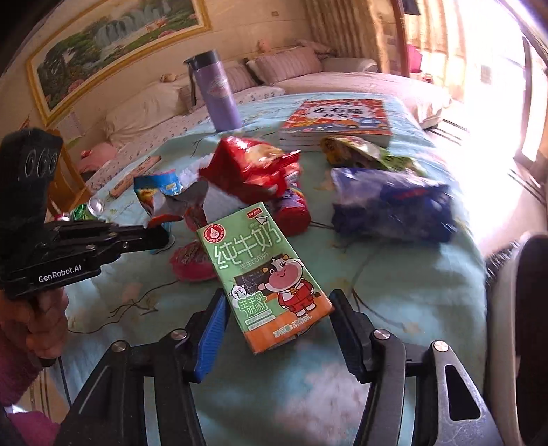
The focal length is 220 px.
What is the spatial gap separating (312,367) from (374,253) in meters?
0.10

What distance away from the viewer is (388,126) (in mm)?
254

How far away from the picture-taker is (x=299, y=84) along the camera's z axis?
4.761 feet

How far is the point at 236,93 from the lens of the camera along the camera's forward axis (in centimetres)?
175.3

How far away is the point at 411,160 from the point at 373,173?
3.67 inches

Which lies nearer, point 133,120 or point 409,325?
point 409,325

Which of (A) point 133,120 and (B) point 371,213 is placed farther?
(A) point 133,120

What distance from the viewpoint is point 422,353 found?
0.06m

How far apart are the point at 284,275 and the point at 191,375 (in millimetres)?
68

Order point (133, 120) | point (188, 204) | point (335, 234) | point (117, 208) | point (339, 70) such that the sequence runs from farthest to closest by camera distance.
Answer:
point (339, 70), point (133, 120), point (117, 208), point (335, 234), point (188, 204)

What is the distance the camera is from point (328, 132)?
0.27m

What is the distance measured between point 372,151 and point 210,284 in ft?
0.69

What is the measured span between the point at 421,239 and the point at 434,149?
0.674 ft

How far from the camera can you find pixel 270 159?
7.16 inches

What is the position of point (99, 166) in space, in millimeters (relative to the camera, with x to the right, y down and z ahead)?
(-1447, -495, 1308)

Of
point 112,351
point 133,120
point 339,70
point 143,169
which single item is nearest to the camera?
point 112,351

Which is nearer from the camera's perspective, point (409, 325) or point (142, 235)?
point (409, 325)

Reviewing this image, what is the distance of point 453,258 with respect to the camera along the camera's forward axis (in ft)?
0.40

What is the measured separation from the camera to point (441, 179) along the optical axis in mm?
184

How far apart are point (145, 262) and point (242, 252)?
163 mm

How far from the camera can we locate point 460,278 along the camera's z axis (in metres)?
0.11

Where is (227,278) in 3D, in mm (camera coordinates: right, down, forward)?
(-24, 29, 109)

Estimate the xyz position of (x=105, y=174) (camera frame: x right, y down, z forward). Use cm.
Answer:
(-120.5, -37.2, 116.5)
